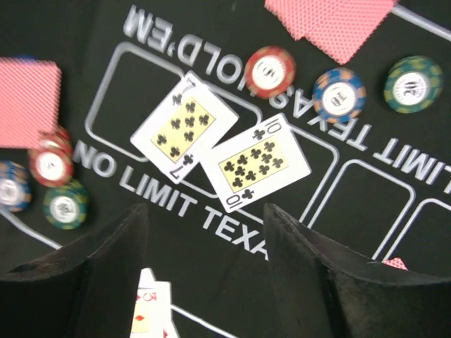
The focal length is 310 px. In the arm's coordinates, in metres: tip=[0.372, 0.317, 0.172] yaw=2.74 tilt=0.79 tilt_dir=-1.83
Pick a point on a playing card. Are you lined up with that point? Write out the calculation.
Playing card: pixel (257, 162)
Spot straight below the gripper: (227, 195)
Offset right in the image ≈ 0.028 m
Offset up in the image ≈ 0.031 m
Image right, in the arm's axes = (cos(yaw), sin(yaw)) = (cos(2.74), sin(2.74)) = (-0.920, 0.391)
Image up, in the arm's axes = (-sin(yaw), cos(yaw)) = (-0.391, -0.920)
Move = offset right × image right + offset up × image up = 0.028 × (-0.920, 0.391) + 0.031 × (-0.391, -0.920) = (-0.038, -0.018) m
Goal = tip + move = (0.372, 0.317) + (-0.038, -0.018) = (0.334, 0.299) m
Distance to move = √((-0.038)² + (-0.018)²) = 0.042 m
Lined up (within 0.02 m)? 0.042 ≥ 0.02, so no
